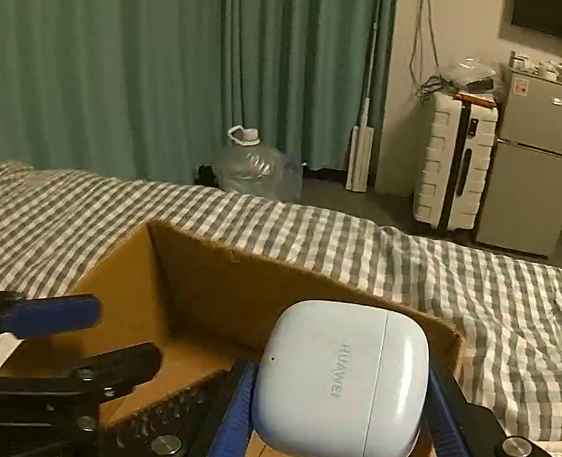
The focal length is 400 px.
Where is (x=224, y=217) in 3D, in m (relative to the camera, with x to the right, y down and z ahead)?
(-0.066, -0.013, 0.466)

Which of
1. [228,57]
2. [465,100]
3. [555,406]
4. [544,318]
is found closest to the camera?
[555,406]

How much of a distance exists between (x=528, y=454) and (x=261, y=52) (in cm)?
226.4

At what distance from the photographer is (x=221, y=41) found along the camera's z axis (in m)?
2.053

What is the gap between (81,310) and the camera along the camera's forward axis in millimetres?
188

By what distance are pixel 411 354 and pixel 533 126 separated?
1651 mm

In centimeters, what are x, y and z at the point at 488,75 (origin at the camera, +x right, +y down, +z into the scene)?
(80.8, -64.1, 137.4)

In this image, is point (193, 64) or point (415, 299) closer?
point (415, 299)

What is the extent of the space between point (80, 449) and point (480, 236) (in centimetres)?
182.7

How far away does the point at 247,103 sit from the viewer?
2241 millimetres

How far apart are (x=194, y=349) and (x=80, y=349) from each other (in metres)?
0.102

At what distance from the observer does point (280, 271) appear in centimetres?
23.3

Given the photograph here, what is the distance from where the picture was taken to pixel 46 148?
1.189 metres

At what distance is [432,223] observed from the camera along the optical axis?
67.08 inches

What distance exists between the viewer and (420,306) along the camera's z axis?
1.094ft

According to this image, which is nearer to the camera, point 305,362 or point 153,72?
point 305,362

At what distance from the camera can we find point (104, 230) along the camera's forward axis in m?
0.447

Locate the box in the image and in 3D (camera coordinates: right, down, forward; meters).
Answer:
(187,284), at (-0.069, 0.039, 0.285)
